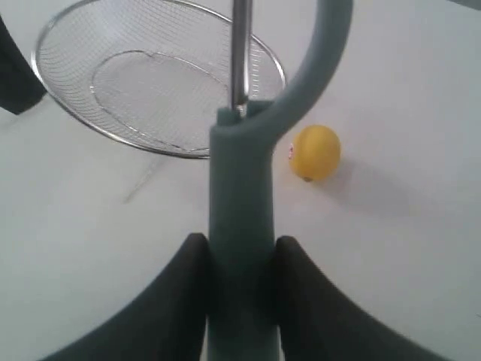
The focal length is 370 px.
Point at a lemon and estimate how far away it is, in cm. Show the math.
Pixel: (314, 152)
Edges: (314, 125), (314, 180)
Apparent span = 180 - 125 = 55 px
Actual span ~ 6.1 cm
Distance from the camera = focal length * actual span / apparent span = 370 * 6.1 / 55 = 41.0 cm
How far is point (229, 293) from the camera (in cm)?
9.9
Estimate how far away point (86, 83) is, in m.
0.490
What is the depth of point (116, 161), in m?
0.439
